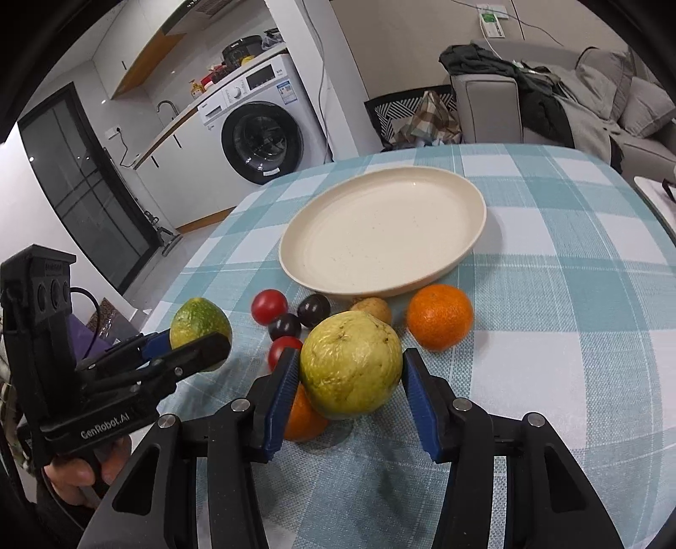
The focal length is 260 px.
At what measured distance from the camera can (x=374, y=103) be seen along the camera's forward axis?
122.7cm

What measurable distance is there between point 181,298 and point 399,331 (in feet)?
1.00

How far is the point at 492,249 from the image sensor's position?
190 mm

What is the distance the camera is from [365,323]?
108mm

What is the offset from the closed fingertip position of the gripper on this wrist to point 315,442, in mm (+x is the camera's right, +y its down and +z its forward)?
(-22, 54, 8)

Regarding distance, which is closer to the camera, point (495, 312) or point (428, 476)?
point (428, 476)

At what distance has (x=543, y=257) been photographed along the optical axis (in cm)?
16.5

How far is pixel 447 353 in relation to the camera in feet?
0.49

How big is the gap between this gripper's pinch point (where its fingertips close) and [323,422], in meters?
0.04

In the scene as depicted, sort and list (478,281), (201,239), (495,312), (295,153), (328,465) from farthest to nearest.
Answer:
(201,239), (295,153), (478,281), (495,312), (328,465)

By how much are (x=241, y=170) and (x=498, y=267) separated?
55.65 inches

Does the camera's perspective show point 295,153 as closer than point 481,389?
No

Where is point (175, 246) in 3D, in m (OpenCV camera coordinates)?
(-1.598, -0.420, 1.959)

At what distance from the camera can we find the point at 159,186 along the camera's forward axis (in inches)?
63.56

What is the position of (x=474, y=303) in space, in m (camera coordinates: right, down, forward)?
(0.086, 0.007, 0.165)

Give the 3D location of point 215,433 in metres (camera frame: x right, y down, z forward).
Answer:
(-0.038, 0.040, 0.059)

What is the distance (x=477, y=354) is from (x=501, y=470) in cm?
7.3

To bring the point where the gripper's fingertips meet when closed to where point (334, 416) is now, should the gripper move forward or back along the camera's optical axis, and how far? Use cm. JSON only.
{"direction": "back", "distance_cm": 2.6}

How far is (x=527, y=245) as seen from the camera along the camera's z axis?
0.587 ft

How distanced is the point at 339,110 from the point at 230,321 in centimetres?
109.9

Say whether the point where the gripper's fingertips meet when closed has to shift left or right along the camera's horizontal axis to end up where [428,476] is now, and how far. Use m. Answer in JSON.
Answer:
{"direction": "right", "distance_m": 0.039}

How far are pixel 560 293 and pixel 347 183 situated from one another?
258 mm

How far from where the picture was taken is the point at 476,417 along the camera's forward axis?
66 millimetres

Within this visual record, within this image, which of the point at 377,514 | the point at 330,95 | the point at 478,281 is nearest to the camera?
the point at 377,514

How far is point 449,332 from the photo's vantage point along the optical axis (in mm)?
129

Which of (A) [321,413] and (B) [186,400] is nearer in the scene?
(A) [321,413]

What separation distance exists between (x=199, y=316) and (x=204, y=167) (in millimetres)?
1736
